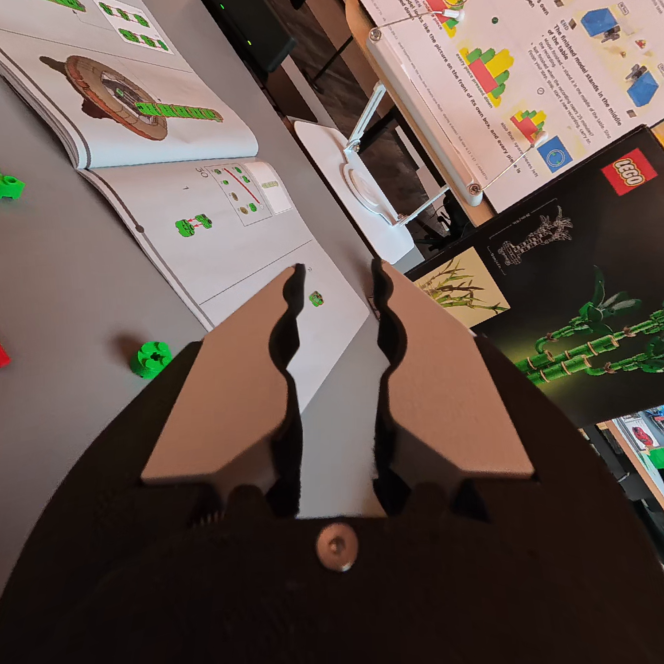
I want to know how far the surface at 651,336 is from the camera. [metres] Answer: 0.263 m
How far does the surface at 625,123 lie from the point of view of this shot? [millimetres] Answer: 330 mm
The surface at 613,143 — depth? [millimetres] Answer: 246 mm
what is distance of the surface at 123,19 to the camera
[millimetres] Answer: 280 mm
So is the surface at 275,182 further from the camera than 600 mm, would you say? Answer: no
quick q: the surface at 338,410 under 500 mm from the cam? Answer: yes
